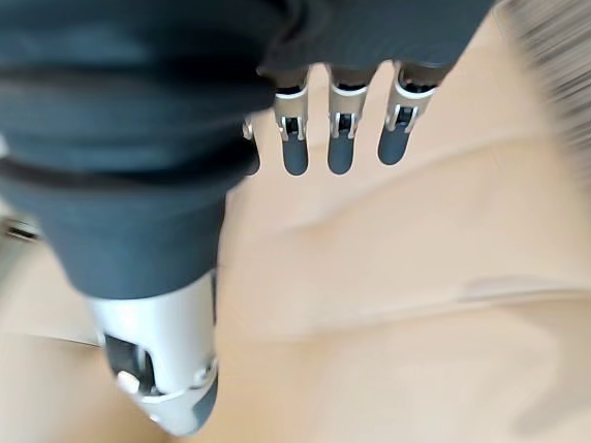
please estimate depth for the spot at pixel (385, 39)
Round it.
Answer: It's roughly 6 cm from the lens.
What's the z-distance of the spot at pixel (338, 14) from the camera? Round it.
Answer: Its depth is about 6 cm.
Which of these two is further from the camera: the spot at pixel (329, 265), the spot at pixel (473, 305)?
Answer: The spot at pixel (329, 265) sits farther back.
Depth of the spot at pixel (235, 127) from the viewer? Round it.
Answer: 6 cm, roughly.
